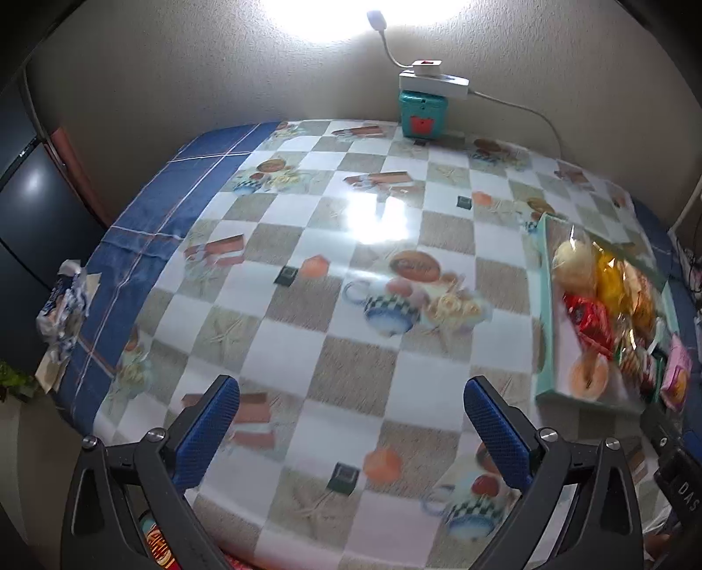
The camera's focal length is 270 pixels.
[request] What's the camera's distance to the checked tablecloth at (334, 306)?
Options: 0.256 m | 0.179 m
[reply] 0.256 m
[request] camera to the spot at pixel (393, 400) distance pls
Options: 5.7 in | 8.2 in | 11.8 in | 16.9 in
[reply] 8.2 in
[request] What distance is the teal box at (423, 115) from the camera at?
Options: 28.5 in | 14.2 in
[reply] 14.2 in
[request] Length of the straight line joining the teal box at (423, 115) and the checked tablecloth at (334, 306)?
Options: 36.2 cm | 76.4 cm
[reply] 36.2 cm
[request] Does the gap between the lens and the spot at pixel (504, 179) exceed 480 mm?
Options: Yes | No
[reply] No
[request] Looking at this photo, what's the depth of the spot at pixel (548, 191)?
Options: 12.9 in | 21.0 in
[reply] 12.9 in
